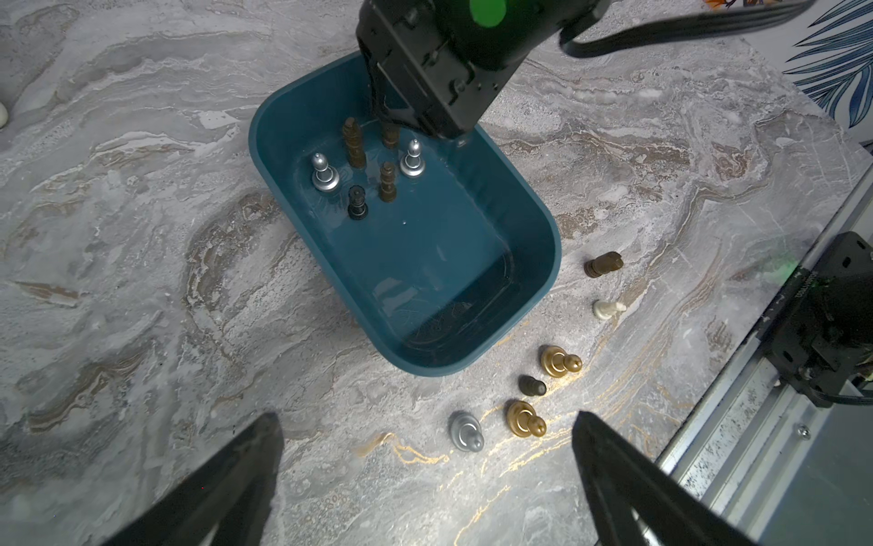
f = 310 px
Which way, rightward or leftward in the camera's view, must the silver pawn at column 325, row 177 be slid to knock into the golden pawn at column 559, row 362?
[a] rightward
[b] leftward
[a] rightward
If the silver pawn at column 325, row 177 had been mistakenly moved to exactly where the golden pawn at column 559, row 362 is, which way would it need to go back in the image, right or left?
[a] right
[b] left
[b] left
